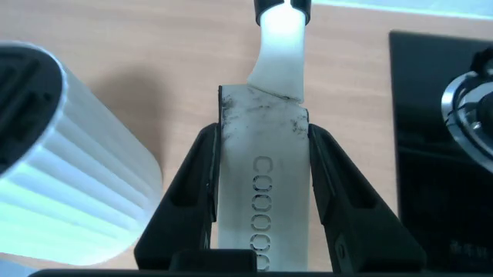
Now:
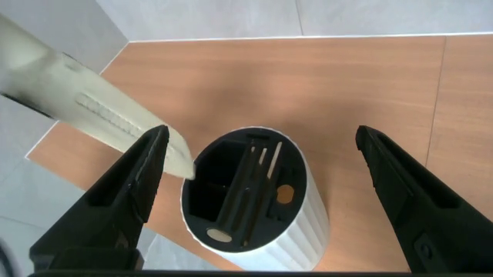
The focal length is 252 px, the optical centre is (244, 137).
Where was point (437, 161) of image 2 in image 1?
hidden
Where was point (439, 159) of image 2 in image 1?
hidden
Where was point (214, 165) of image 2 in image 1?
out of view
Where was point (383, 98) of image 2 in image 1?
[232, 57]
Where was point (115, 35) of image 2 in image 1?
out of view
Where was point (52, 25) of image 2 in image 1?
out of view
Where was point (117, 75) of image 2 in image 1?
out of view
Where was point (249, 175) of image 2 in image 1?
out of view
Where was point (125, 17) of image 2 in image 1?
out of view
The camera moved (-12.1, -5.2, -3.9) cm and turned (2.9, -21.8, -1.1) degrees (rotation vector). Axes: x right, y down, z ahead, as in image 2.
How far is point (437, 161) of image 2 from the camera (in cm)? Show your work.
Same point in image 1: hidden, so can't triangulate
Depth by eye ≈ 41.3 cm
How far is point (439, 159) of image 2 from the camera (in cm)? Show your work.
Same point in image 1: hidden, so can't triangulate
Depth by eye ≈ 41.5 cm
